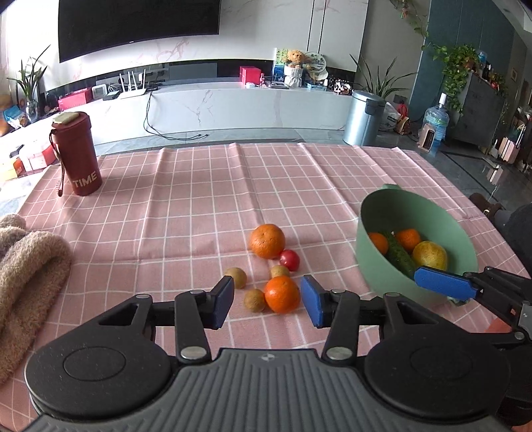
gripper aperture needed for the small brown fruit @ <253, 299>?
2.3cm

Given the red tomato and the pink checked cloth, return the one farther from the camera.
The pink checked cloth

